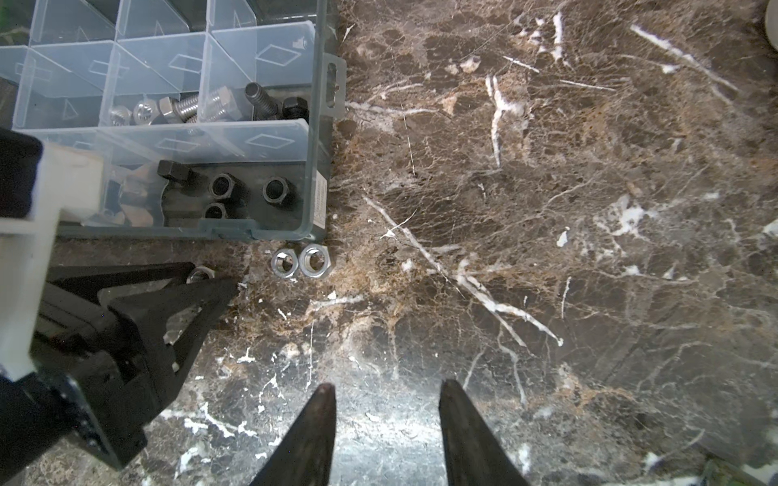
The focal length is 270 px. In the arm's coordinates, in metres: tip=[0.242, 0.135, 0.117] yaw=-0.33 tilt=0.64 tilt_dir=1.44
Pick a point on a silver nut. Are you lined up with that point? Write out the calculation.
Silver nut: pixel (314, 252)
Spot straight below the gripper: (408, 339)
Error right in the image ≈ -0.072 m
Error up in the image ≈ 0.061 m
Image right, in the arm's axes = (cos(yaw), sin(yaw)) = (cos(-0.33), sin(-0.33)) = (0.946, -0.324)
Image up, in the arm's axes = (-sin(yaw), cos(yaw)) = (0.324, 0.946)
Move = error right * image right + error up * image up = -0.072 * (0.946, -0.324) + 0.061 * (0.324, 0.946) = (-0.048, 0.081) m
Goal = tip + move = (0.242, 0.135) + (-0.048, 0.081) = (0.194, 0.216) m
Distance to move = sqrt((-0.048)^2 + 0.081^2) = 0.094 m
Lined up (within 0.02 m)? 0.094 >= 0.02, so no
